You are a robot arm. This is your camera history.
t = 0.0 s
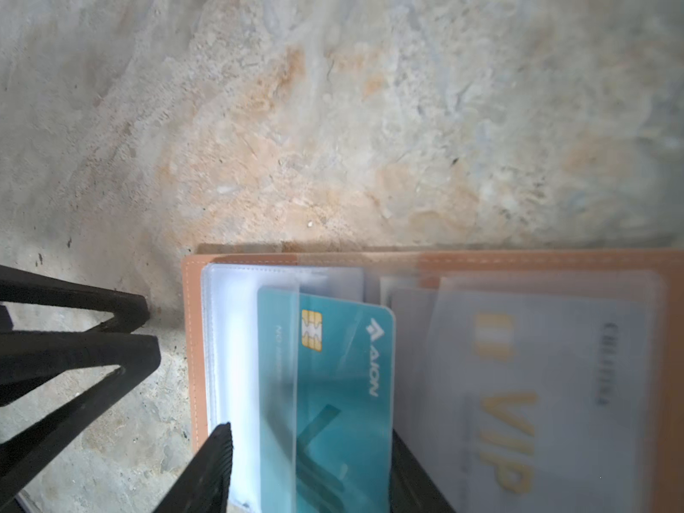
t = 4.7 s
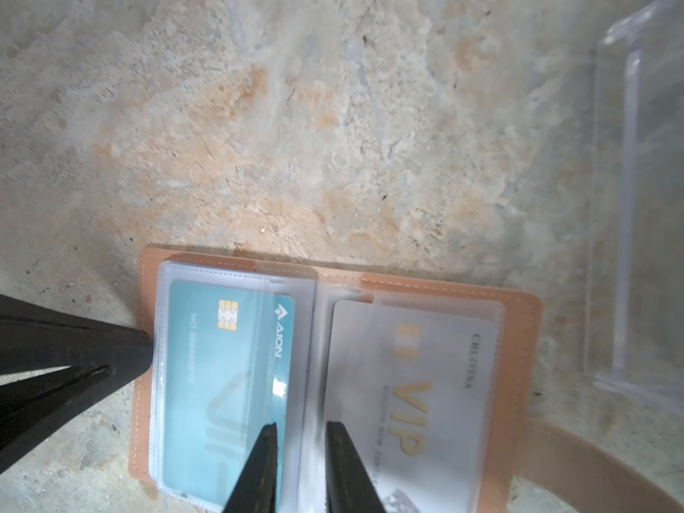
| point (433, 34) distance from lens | 0.113 meters. |
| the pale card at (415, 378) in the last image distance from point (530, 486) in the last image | 0.054 meters. |
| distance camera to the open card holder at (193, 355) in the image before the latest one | 0.134 meters. |
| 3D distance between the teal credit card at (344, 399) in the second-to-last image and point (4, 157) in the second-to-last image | 0.341 meters. |
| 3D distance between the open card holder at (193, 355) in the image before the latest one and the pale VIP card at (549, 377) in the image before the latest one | 0.140 meters. |
